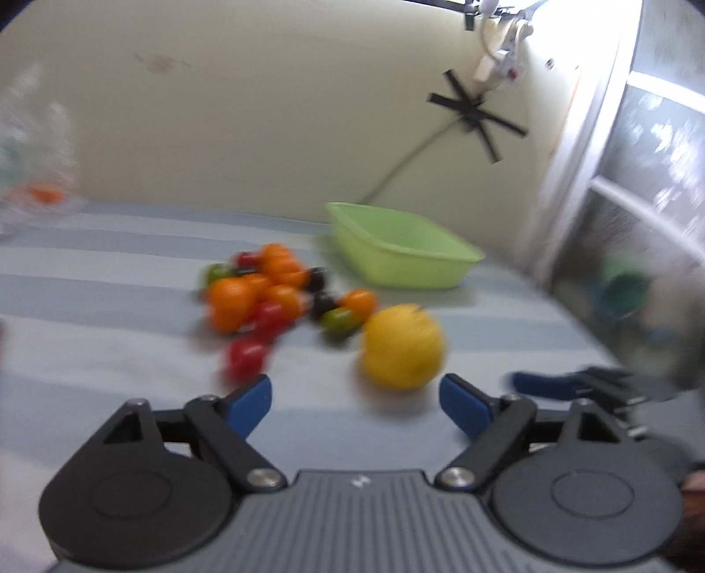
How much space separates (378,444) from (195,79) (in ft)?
1.59

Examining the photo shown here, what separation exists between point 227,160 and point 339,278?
0.26 metres

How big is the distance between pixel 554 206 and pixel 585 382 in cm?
55.9

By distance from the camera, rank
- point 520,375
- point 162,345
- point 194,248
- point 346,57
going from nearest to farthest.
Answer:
point 162,345 < point 520,375 < point 194,248 < point 346,57

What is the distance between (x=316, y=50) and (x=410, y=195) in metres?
0.30

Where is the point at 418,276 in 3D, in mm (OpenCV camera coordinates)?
(66, -32, 374)

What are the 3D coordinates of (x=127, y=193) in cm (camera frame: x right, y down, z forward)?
(-35.7, -16.8, 38.7)

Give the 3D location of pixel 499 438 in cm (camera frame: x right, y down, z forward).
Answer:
(3.5, 3.4, 7.3)

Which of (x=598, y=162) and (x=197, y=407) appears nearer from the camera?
(x=197, y=407)

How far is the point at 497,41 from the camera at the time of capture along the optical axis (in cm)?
37.2

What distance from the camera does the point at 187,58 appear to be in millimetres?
310

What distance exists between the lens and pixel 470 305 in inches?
15.64

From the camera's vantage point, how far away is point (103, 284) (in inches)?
9.23

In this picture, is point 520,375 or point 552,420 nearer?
point 552,420

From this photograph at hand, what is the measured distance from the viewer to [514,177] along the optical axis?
58.9cm

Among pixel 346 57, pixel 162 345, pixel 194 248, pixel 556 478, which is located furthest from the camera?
pixel 346 57

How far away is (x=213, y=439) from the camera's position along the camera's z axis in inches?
2.84

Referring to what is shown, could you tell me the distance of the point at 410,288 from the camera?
15.18 inches

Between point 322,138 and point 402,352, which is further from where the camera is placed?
point 322,138

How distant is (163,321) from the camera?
228 mm

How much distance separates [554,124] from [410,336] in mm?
633

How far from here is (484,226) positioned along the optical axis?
2.101ft

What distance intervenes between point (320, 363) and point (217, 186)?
0.35 meters
